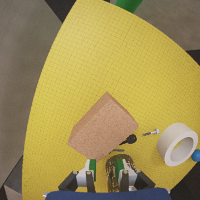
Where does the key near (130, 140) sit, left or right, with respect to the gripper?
Right.

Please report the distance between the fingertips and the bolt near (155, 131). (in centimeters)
Approximately 16.7 centimeters.

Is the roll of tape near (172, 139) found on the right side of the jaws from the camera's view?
Yes.

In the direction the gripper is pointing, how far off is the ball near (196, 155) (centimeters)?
Approximately 9.6 centimeters.

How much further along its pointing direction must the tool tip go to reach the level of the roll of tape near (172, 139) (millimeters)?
Approximately 80 millimeters.

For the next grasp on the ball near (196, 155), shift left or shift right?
Right.

